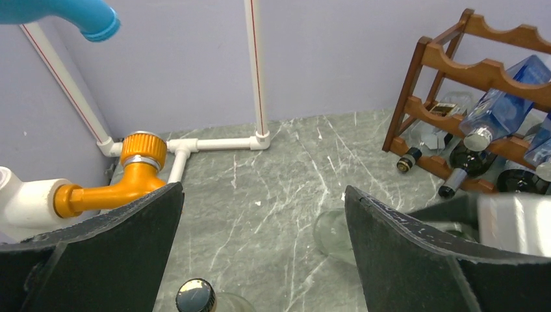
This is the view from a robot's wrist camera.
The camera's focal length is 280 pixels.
Query: So that the arms' paths don't cross, which object should the right-hand arm in the image handle, the black cap @ x=195, y=297 or the silver cap @ x=477, y=140?
Result: the silver cap
Query: If a lamp at the camera lit two equally pale objects, which would get more light, the black cap @ x=195, y=297 or the silver cap @ x=477, y=140?
Result: the black cap
Query: Judging by the camera image, is 'the gripper is not to the right of the silver cap @ x=477, y=140' true or false?
Result: true
Query: If you swept your eyes down from the top edge of the picture, which of the silver cap @ x=477, y=140 or the black cap @ x=195, y=297 would you come to first?
Result: the silver cap
Query: Which way, left or right, would I slide the gripper in a photo edit to move it away from the black cap @ x=195, y=297?
Result: right
